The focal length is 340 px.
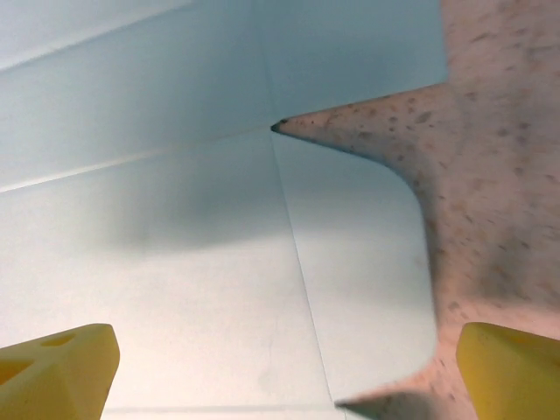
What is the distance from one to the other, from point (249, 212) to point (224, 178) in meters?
0.013

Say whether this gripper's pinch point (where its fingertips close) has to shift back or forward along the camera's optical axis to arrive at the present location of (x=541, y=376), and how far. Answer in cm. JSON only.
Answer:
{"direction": "back", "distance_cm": 2.8}

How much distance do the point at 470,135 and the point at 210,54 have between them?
0.251ft

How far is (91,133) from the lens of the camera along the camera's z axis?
11.8cm

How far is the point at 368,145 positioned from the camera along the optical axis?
98mm

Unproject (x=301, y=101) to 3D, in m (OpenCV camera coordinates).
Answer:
(0.006, -0.032, 0.098)

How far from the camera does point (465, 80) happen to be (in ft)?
0.286

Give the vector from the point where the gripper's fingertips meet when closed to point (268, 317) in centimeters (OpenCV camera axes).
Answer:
(-0.6, 0.3, 3.0)

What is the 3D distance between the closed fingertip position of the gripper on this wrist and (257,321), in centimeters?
3.3

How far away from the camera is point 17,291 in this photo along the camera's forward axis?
14.9cm

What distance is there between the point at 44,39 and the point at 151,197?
6.2 cm

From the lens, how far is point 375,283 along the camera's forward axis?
0.109 meters

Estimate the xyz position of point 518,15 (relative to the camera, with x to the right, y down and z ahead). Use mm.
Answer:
(57, -47, 81)

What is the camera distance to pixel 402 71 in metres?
0.090

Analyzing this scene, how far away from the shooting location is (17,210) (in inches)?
5.38

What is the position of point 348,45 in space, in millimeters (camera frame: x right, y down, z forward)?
(18, -45, 91)

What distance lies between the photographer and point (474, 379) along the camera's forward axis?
8.7 centimetres

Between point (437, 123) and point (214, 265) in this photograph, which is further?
point (214, 265)

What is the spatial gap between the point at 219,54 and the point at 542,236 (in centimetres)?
10.5

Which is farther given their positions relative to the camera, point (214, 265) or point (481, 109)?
point (214, 265)

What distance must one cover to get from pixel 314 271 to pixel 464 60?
0.073 meters

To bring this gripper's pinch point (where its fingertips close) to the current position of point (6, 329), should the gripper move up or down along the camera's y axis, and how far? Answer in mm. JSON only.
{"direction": "down", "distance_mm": 19}

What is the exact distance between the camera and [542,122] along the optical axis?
0.086 metres

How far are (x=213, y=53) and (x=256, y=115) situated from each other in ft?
0.072
